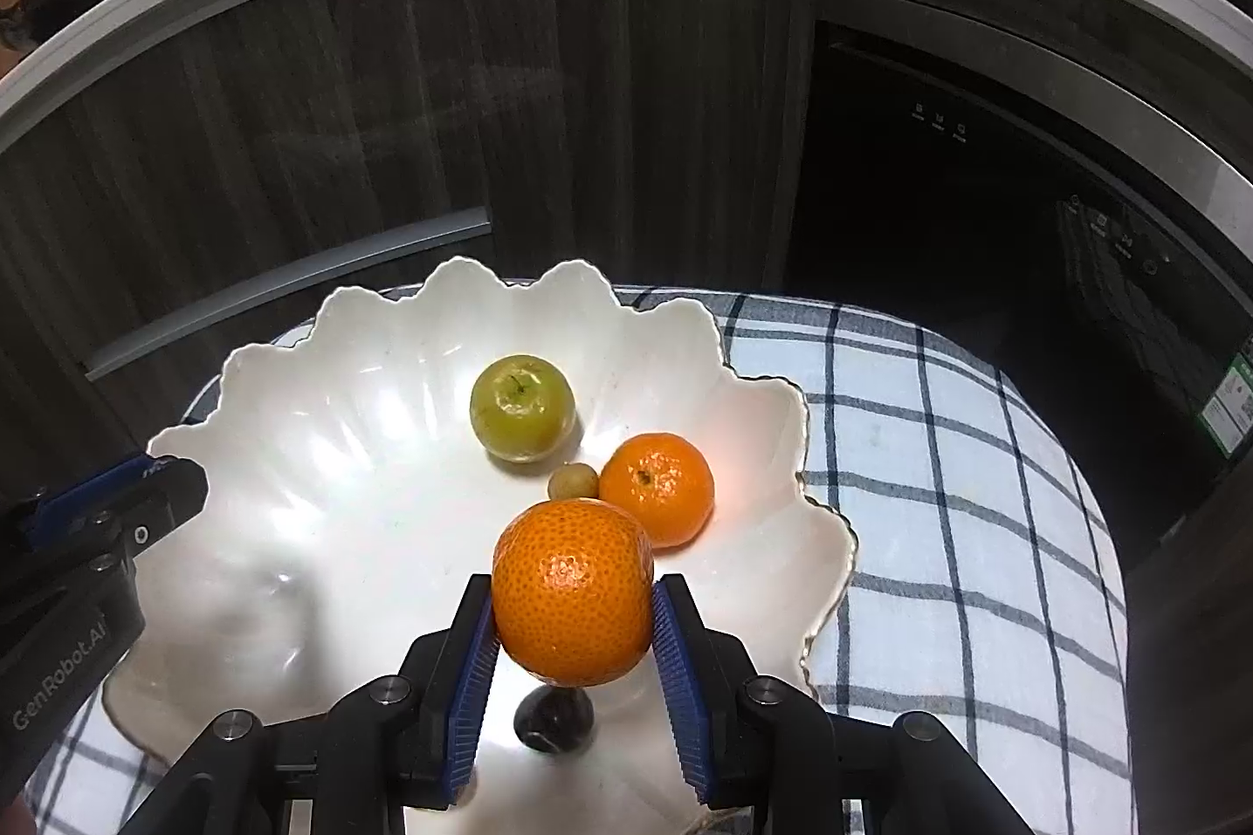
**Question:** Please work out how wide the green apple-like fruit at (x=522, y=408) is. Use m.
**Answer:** 0.046

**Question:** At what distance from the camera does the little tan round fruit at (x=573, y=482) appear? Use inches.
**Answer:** 8.8

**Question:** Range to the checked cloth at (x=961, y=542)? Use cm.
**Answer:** 20.9

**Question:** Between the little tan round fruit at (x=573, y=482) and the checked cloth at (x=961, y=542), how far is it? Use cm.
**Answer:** 19.1

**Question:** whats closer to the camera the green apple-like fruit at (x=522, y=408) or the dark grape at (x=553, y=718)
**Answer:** dark grape

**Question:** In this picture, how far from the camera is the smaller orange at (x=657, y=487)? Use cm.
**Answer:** 20.0

